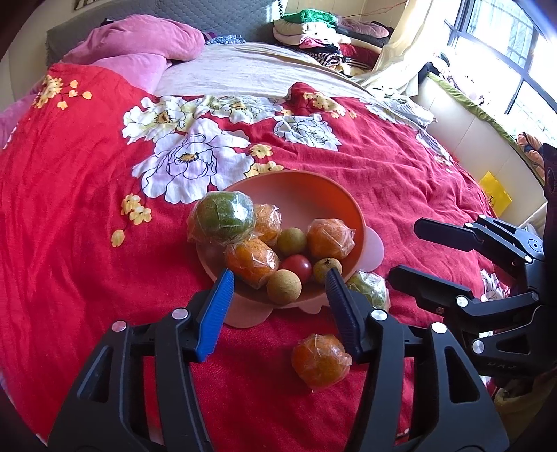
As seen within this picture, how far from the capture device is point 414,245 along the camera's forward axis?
21.6 centimetres

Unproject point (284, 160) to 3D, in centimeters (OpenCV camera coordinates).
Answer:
(0.7, -7.6, 25.5)

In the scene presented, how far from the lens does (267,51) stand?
88.0 centimetres

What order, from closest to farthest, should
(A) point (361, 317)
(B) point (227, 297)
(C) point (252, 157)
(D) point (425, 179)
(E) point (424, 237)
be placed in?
(A) point (361, 317), (B) point (227, 297), (E) point (424, 237), (C) point (252, 157), (D) point (425, 179)

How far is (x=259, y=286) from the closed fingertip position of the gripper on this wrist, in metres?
0.029

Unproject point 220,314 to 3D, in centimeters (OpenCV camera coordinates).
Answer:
(-2.7, 4.4, 9.2)

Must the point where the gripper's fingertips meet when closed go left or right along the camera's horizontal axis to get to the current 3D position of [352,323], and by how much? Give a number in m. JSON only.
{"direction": "right", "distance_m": 0.028}

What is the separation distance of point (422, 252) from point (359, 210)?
0.100 metres

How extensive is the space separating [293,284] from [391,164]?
0.802ft

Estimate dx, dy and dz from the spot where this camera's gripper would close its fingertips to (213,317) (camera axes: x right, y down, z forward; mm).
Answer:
(-27, 6, -48)

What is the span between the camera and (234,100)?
37.0 centimetres

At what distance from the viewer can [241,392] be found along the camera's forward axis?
11.5cm

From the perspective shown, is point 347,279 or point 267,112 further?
point 267,112

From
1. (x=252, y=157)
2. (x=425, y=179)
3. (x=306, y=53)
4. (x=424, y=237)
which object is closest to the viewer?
(x=424, y=237)

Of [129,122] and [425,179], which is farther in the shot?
[425,179]

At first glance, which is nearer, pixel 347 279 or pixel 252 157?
pixel 347 279

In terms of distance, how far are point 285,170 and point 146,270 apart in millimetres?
181

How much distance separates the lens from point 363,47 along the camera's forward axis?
1.130 m

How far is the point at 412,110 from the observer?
1.060 meters

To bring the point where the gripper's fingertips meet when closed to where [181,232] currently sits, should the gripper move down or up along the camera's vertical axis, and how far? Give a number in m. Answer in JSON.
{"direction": "up", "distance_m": 0.025}

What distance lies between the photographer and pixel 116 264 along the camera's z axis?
146 mm

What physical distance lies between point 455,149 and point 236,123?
5.673ft

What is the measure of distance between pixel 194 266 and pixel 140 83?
0.426 metres

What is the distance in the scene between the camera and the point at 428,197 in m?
0.290

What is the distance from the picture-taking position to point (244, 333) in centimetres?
14.1

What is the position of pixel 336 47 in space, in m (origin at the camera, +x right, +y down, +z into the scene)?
(0.423, -1.261, 1.121)

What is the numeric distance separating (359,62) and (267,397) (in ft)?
6.073
